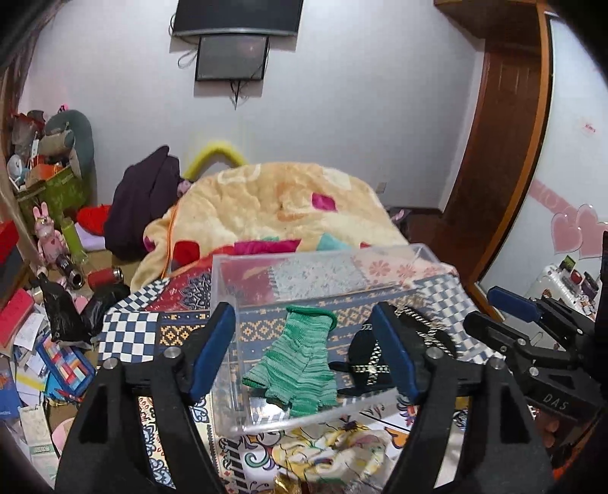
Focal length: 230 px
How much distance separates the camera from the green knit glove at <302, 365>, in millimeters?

Close to 190mm.

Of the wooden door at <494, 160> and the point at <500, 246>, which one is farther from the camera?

The wooden door at <494, 160>, it's more distant.

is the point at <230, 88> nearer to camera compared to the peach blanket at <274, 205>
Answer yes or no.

No

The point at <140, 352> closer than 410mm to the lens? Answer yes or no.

Yes

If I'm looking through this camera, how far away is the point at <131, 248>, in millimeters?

It's roughly 598mm from the lens.

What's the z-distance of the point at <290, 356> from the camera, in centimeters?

About 19.2cm.

